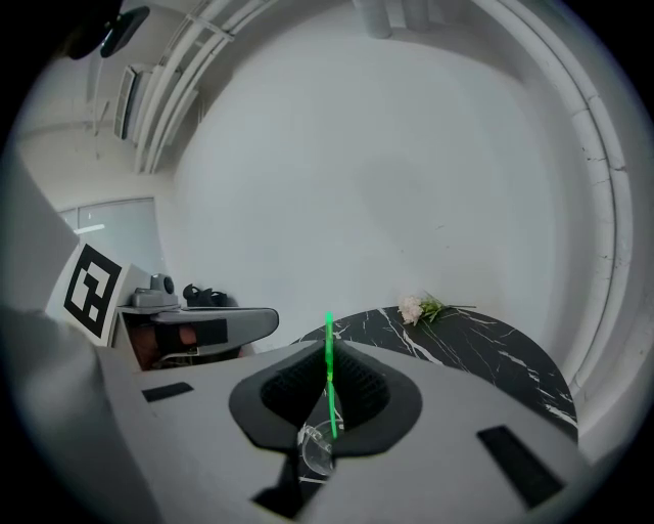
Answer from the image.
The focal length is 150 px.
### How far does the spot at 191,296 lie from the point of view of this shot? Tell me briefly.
Somewhere near 1.59 metres.

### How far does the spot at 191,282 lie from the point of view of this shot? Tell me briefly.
Somewhere near 1.72 metres.

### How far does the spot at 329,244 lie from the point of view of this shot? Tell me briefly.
Somewhere near 0.72 metres.

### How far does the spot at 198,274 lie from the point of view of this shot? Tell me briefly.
Somewhere near 1.52 metres.

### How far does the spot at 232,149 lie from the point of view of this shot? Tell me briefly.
Somewhere near 0.87 metres.

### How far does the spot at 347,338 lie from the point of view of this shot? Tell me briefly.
Somewhere near 0.54 metres.

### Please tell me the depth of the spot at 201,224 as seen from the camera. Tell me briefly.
Around 1.25 metres.

